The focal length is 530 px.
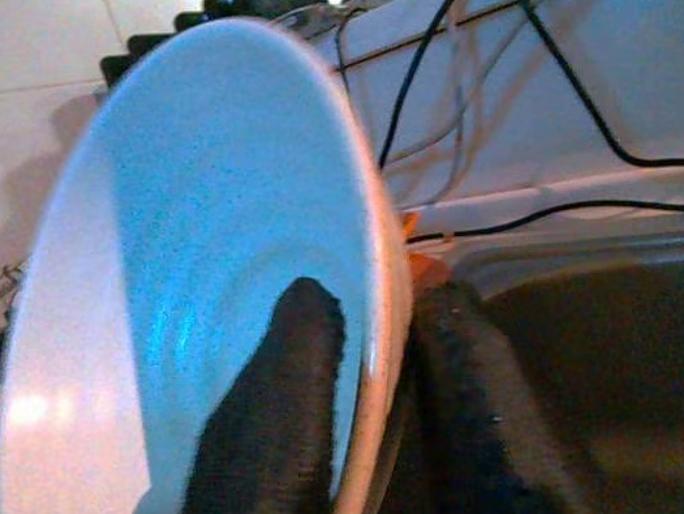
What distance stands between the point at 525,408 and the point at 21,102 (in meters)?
0.963

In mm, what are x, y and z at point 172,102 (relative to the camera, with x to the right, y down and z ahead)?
(-54, -49, 164)

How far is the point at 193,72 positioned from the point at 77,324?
0.327ft

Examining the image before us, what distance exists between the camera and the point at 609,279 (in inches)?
15.64

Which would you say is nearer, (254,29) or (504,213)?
(254,29)

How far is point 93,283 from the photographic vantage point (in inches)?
7.39

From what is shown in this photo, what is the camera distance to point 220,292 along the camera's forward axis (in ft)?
0.613

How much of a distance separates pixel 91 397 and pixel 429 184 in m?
0.436

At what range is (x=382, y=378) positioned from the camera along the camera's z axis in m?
0.073

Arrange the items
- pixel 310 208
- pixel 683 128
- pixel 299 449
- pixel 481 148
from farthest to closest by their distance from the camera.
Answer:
pixel 481 148 > pixel 683 128 > pixel 310 208 > pixel 299 449

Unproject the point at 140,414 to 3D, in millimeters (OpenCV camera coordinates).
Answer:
(-71, 55, 181)

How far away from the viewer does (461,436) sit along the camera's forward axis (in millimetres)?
64

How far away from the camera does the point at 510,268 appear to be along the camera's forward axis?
0.433 m

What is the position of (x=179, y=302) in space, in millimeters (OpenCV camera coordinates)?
(-60, 17, 191)

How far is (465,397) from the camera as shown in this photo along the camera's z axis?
0.219ft

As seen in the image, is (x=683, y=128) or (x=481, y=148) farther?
(x=481, y=148)

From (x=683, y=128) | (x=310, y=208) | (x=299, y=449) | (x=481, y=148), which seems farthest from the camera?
(x=481, y=148)

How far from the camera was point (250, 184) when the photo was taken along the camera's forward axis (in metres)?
0.171

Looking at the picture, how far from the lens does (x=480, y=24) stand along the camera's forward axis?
44.9cm

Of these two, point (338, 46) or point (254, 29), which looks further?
point (338, 46)

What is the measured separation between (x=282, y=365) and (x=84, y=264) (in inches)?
5.72

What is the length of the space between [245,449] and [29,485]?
14.1 cm

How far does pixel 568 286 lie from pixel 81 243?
0.351 meters
